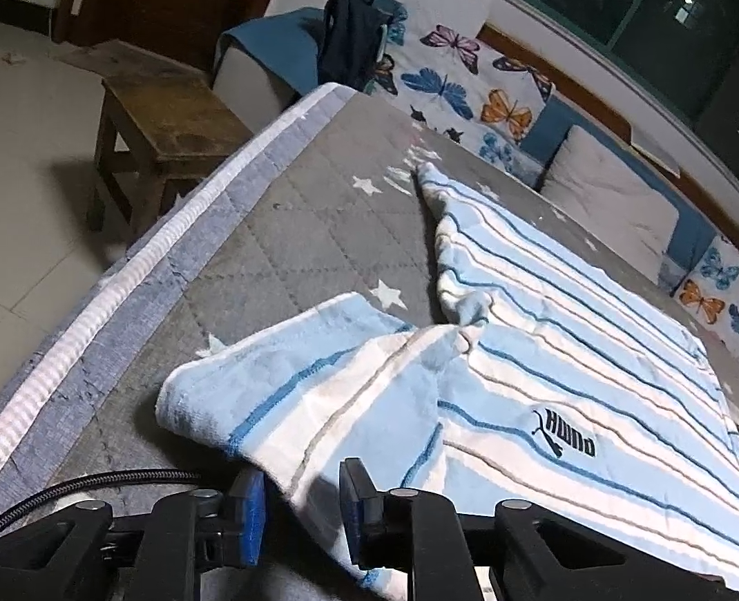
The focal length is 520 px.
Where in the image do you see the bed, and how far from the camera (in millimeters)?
(292, 224), 309 millimeters

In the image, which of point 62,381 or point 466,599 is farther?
point 62,381

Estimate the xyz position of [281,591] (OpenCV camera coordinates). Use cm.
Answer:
(-2.7, 9.4, 14.7)

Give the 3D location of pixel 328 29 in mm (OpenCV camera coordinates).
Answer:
(-88, -723, 1239)

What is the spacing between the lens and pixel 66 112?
1.51 meters

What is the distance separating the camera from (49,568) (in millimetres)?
58

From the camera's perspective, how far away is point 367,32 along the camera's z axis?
1.24 meters

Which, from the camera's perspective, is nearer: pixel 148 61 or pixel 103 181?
pixel 103 181

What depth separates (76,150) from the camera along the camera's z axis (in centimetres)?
138.5

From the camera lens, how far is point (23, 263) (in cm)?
99.7

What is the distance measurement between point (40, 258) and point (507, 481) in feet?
3.84

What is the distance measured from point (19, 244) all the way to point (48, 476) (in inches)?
46.02

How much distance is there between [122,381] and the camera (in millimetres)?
176

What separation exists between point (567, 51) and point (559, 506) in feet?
8.31

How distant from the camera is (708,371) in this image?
0.53 meters

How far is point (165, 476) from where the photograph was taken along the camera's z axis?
0.507 ft

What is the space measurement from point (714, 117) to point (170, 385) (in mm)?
3270

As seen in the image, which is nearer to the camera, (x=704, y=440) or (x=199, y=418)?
(x=199, y=418)
